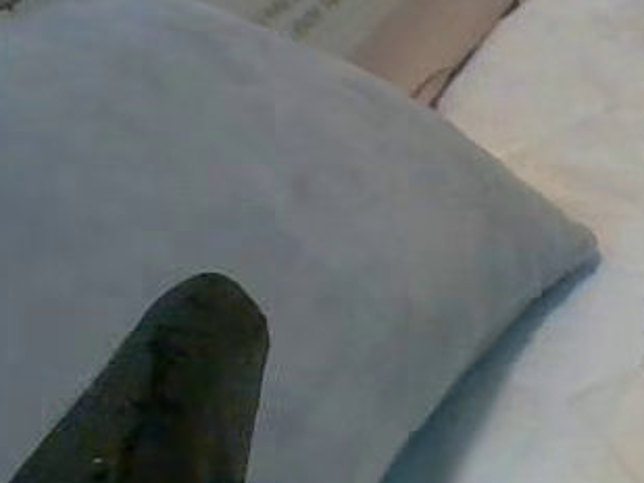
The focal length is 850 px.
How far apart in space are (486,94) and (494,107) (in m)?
0.03

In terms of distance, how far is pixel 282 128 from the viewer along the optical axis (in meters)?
0.31

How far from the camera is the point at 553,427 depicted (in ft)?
1.02

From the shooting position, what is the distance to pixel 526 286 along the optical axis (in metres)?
0.36

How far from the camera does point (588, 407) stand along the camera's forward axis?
31.2 cm

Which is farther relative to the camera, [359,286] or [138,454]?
[359,286]

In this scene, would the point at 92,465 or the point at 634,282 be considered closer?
the point at 92,465

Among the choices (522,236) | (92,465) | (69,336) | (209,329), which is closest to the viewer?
(92,465)

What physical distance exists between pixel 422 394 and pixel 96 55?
0.16m

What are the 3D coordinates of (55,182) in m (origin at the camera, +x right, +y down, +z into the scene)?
(-0.078, -0.017, 0.260)

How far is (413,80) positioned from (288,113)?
1.196ft

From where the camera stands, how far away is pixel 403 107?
355 mm

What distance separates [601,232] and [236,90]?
0.666 ft

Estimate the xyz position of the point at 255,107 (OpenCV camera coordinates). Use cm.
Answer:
(-2.4, -4.8, 31.3)

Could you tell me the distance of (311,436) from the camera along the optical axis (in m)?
0.25

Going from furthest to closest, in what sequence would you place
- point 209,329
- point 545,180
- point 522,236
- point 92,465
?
point 545,180 → point 522,236 → point 209,329 → point 92,465

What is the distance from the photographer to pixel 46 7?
0.44m

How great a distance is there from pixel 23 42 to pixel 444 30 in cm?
48.5

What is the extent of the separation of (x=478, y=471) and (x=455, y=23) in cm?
51.6

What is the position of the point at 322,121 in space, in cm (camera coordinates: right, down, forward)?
(0.0, -4.4, 32.3)

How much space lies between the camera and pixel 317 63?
34.8 cm

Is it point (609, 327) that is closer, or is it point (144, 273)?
point (144, 273)

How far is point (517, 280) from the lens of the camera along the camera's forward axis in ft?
1.17
